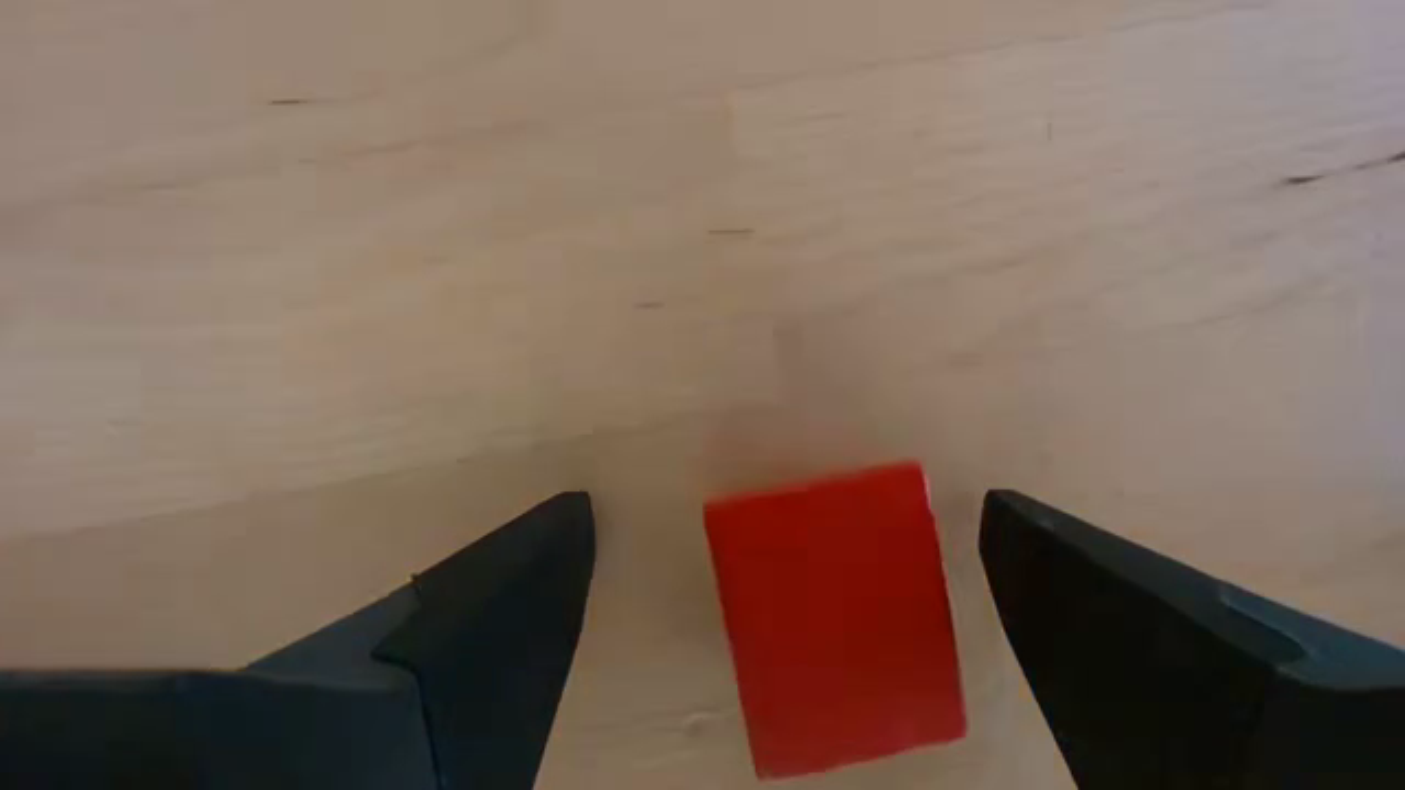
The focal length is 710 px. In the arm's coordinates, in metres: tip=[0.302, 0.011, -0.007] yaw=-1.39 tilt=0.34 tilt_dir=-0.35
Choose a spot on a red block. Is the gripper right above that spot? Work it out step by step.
Red block: pixel (835, 619)
Spot straight below the gripper: (774, 525)
Offset right in the picture ≈ 0.000 m
Offset up in the picture ≈ -0.005 m
Picture right, in the arm's axes = (cos(yaw), sin(yaw)) = (cos(-1.39), sin(-1.39)) = (0.180, -0.984)
Picture up, in the arm's axes = (-sin(yaw), cos(yaw)) = (0.984, 0.180)
Move = offset right × picture right + offset up × picture up = 0.000 × (0.180, -0.984) + (-0.005) × (0.984, 0.180) = (-0.005, -0.001) m
Target = tip + move = (0.302, 0.011) + (-0.005, -0.001) = (0.297, 0.010) m
Length of the move = √((-0.005)² + (-0.001)²) = 0.005 m
Lined up (within 0.02 m)? 0.005 < 0.02, so yes
